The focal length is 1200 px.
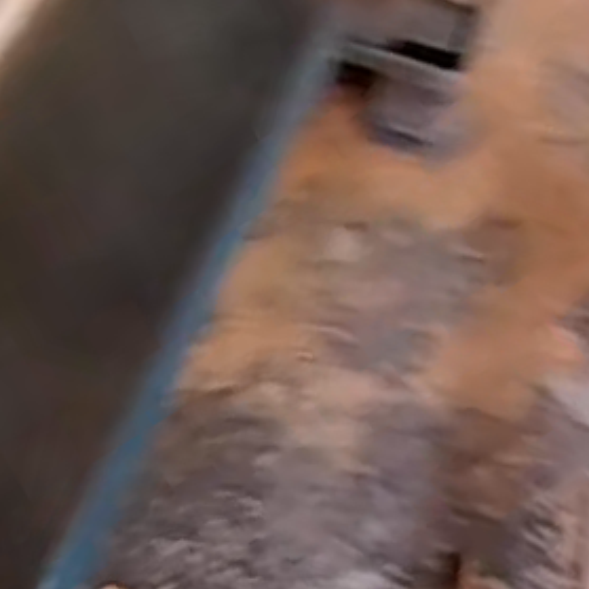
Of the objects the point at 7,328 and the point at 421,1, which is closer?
the point at 7,328

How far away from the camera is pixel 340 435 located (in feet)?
4.97

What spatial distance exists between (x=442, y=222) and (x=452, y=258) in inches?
2.08

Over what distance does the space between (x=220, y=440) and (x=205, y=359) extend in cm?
10.7

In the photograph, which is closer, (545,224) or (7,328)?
(7,328)

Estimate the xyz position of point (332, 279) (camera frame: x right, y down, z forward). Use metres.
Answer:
(0.050, -0.020, 1.604)

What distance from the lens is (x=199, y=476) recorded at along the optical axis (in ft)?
4.81

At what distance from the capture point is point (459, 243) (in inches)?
65.61

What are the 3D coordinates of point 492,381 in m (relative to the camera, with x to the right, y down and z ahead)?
(0.259, 0.113, 1.587)

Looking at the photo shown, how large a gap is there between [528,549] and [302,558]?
10.96 inches

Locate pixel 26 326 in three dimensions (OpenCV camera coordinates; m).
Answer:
(-0.130, 0.015, 0.574)

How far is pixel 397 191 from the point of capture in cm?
166.6

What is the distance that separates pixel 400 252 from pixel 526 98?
1.110 ft

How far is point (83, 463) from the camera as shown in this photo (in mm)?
554

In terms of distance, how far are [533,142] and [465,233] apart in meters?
0.20

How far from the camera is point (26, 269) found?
58.1 cm

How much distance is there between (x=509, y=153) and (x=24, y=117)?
1.24 m

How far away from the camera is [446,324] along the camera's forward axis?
1611mm

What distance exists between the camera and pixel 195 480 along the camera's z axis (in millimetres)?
1465

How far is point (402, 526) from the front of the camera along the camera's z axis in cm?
147.8
